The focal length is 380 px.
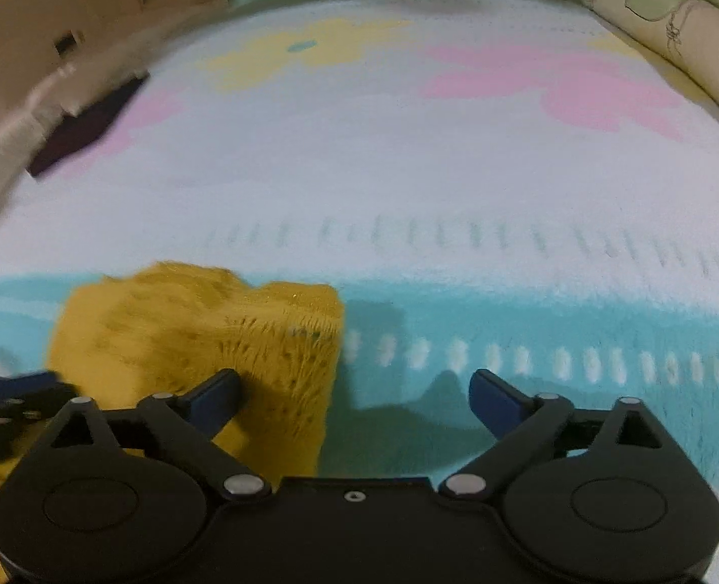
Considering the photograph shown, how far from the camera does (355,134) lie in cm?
30.5

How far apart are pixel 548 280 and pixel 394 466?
0.417 ft

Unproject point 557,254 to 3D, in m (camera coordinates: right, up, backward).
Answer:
(0.116, 0.022, -0.198)

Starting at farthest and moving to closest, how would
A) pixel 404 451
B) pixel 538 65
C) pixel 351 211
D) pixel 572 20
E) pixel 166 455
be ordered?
1. pixel 572 20
2. pixel 538 65
3. pixel 351 211
4. pixel 404 451
5. pixel 166 455

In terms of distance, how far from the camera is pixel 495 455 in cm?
6.5

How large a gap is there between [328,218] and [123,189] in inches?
10.15

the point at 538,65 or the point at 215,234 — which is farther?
the point at 538,65

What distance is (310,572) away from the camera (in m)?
0.040

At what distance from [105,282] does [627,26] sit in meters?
0.731

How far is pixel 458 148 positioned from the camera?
27.1 centimetres

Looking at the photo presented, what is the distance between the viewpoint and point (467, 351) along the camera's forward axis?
6.99 inches

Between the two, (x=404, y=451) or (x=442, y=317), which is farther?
(x=442, y=317)

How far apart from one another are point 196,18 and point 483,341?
1148mm

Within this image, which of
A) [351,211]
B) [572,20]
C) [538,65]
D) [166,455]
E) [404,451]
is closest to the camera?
[166,455]

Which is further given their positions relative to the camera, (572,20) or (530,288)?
(572,20)

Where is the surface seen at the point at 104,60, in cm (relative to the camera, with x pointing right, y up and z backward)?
(-61.7, 56.0, -62.3)

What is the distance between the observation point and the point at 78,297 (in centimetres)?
22.5

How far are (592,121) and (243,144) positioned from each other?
0.330 metres

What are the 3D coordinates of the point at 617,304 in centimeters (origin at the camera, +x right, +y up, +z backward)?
(14.2, -0.7, -17.2)

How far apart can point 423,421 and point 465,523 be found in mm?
117

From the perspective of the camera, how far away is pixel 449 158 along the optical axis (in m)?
0.266

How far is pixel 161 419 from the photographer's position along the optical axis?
77 mm

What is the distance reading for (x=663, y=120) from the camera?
25.9 cm
